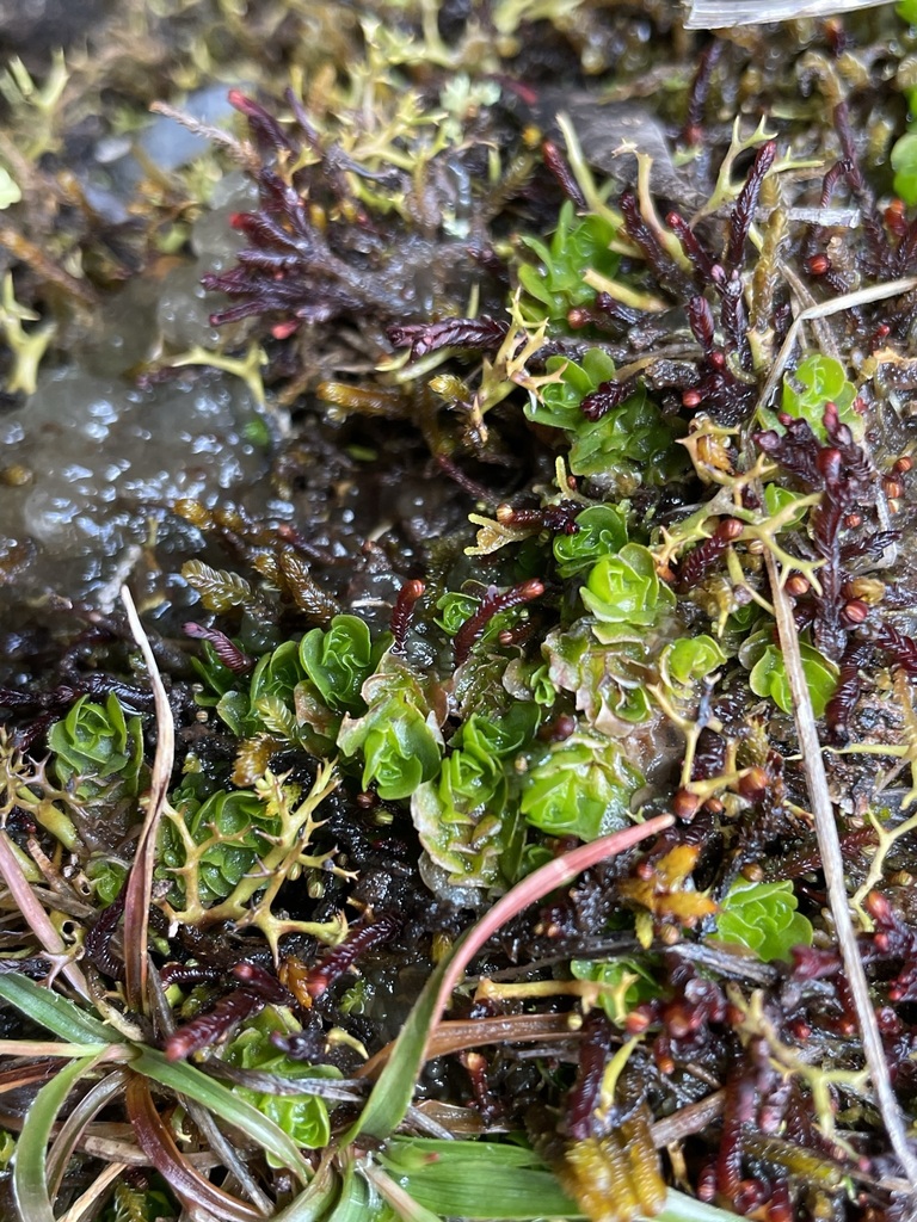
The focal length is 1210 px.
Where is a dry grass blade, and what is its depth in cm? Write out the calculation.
Location: (151, 824)
Edges: (124, 586), (136, 1007)
Size in pixels = sqrt((136 - 124)**2 + (1007 - 586)**2) = 421 px
Physical size ~ 2.2 cm
Distance from the camera = focal length * physical size / size in pixels = 1210 * 2.2 / 421 = 6.3 cm
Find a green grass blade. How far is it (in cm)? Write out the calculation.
Location: (402, 1065)
Edges: (370, 1135), (461, 937)
Size in pixels = sqrt((461 - 370)**2 + (1135 - 937)**2) = 218 px
Physical size ~ 1.1 cm
Distance from the camera = focal length * physical size / size in pixels = 1210 * 1.1 / 218 = 6.1 cm
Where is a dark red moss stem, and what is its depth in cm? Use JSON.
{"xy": [490, 613], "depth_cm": 6.4}
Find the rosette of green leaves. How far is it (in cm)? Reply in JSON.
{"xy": [477, 801], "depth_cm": 6.1}
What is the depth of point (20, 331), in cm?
7.8
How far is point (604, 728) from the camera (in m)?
0.061
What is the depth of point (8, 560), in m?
0.073
